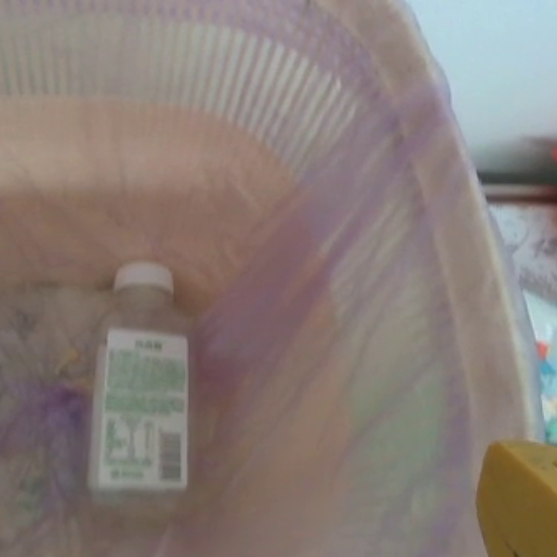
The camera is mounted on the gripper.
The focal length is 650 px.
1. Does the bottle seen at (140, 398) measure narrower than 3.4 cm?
No
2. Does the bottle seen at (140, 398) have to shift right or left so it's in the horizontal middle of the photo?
Right
